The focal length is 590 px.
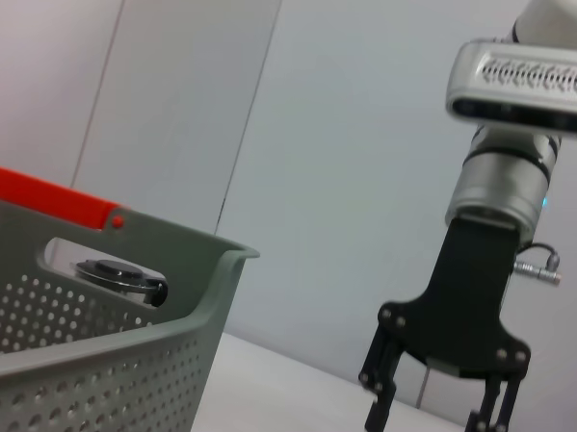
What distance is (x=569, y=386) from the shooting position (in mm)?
797

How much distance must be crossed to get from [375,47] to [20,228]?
0.644 m

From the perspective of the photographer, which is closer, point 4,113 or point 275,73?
point 4,113

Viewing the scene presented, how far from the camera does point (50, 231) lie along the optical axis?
44.2cm

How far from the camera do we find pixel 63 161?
1.962 feet

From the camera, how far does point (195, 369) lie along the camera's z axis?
336 millimetres

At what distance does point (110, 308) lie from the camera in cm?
42.6

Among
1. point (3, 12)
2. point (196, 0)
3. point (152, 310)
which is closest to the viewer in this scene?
point (152, 310)

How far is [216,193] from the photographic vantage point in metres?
0.982

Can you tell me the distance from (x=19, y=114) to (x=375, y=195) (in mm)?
533

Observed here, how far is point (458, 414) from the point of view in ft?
2.748

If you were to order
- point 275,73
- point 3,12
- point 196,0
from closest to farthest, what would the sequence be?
point 3,12 < point 196,0 < point 275,73

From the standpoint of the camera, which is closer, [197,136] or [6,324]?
[6,324]

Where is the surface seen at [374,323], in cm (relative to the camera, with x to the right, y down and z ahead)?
(12.9, 16.2, 88.6)

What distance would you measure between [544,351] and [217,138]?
0.579 m

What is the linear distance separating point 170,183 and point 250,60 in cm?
25.1

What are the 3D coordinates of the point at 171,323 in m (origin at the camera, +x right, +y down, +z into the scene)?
(-0.056, 0.052, 0.281)

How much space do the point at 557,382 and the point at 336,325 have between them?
1.014 ft

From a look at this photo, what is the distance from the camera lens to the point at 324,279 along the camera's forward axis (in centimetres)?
91.6

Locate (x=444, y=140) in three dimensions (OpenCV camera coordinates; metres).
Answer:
(0.231, -0.111, 0.876)

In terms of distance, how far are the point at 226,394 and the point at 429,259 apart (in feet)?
1.205

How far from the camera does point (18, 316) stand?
0.440m

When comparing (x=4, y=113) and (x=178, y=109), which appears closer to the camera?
(x=4, y=113)
